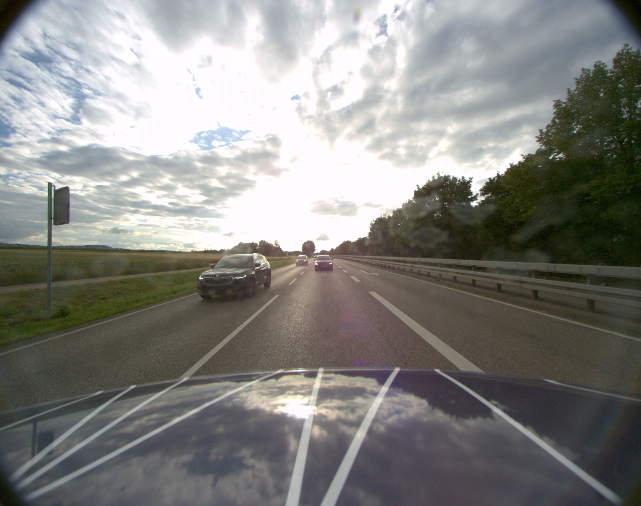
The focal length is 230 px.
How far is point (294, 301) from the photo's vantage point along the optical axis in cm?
799

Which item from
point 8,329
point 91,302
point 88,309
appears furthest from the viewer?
point 91,302

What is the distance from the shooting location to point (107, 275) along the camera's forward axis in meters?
14.7

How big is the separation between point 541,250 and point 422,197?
1890 cm

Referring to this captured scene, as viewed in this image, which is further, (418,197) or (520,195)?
(418,197)

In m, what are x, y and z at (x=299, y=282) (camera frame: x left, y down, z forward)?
(1.33, 1.60, 13.21)

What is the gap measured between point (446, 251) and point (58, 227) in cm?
3673

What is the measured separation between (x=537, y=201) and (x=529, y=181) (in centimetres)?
157

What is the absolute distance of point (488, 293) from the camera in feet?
27.3

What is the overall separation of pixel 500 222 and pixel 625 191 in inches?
405

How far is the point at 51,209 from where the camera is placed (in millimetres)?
6327

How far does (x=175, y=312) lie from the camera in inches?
274

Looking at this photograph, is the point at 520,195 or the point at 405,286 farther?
the point at 520,195

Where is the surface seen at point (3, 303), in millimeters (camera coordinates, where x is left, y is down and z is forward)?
(10284, 1539, 7277)

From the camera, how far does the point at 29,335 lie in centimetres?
512

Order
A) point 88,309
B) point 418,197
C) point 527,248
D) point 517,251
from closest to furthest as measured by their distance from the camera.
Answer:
1. point 88,309
2. point 527,248
3. point 517,251
4. point 418,197

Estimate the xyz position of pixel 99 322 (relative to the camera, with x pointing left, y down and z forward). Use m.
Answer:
(5.98, 1.81, 6.05)

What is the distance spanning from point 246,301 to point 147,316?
284 centimetres

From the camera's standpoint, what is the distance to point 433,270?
38.1ft

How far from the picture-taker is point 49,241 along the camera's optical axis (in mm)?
6268

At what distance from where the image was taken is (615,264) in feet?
48.4

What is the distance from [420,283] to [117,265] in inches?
842
